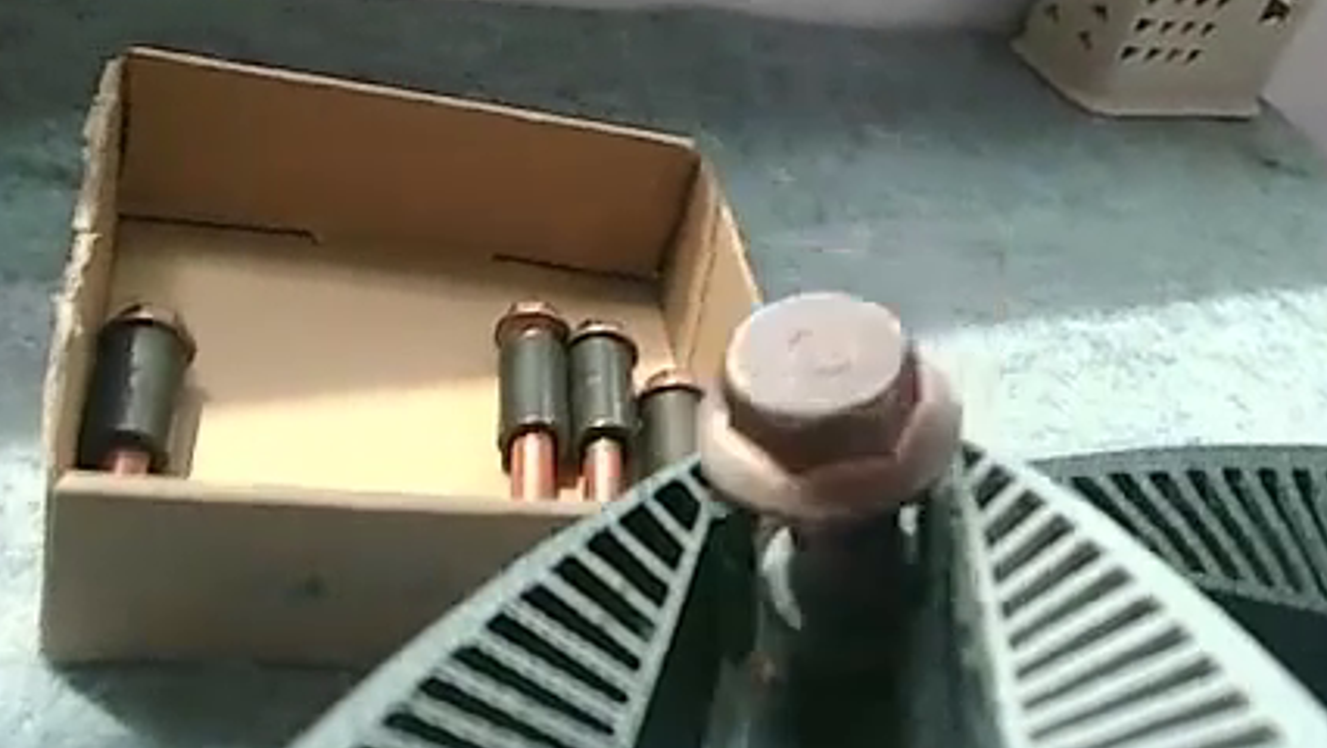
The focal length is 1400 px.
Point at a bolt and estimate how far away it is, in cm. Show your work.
Pixel: (827, 422)
Endpoints: (702, 408), (957, 408)
Size in pixels = 957 - 702 = 255 px
Real size: about 2.2 cm
Distance = focal length * real size / size in pixels = 1400 * 2.2 / 255 = 12.1 cm
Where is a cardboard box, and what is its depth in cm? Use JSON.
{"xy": [341, 235], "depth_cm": 38.8}
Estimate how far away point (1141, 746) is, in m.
0.09
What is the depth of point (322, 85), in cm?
36.1
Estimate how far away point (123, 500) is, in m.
0.24
